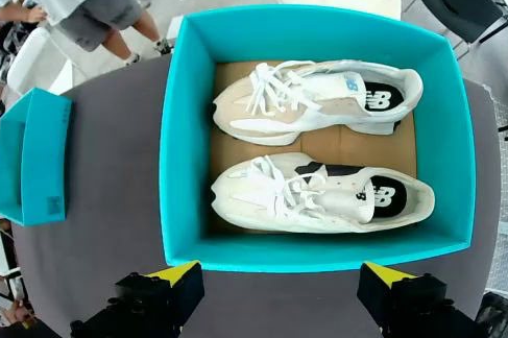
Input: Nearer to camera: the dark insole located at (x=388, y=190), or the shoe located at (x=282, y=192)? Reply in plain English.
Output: That would be the shoe.
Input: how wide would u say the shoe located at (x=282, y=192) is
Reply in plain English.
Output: Looks like 0.080 meters.
